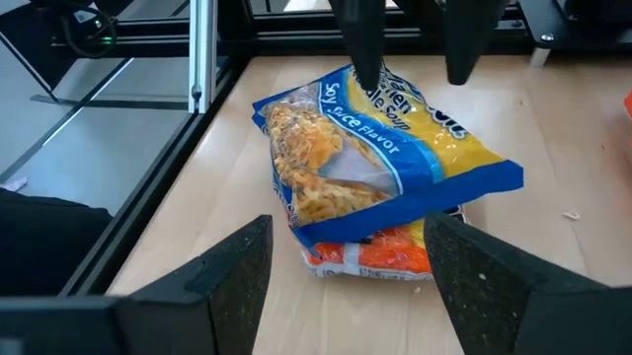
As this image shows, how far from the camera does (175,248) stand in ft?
0.707

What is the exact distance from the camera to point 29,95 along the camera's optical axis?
1.918 metres

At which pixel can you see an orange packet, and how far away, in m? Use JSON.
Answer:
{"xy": [375, 258], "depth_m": 0.154}

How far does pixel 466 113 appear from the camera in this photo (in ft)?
0.855

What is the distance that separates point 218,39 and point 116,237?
0.227 metres

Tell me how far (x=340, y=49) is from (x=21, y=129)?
214.5 cm

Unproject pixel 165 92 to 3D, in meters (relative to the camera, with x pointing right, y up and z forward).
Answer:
(-0.830, 0.470, 1.768)

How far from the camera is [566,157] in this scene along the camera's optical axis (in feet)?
0.723

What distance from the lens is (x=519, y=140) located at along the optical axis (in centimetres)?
23.6

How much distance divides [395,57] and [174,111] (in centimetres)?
155.1

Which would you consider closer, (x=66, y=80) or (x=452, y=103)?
(x=452, y=103)

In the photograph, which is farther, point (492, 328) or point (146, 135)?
point (146, 135)

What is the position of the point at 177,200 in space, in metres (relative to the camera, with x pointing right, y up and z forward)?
(-0.105, -0.017, 0.242)

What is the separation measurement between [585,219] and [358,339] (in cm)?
15.2

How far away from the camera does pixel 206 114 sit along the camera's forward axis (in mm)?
304

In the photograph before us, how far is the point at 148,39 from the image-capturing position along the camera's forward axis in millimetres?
390

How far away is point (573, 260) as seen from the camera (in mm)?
175

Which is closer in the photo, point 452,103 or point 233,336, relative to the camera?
point 233,336
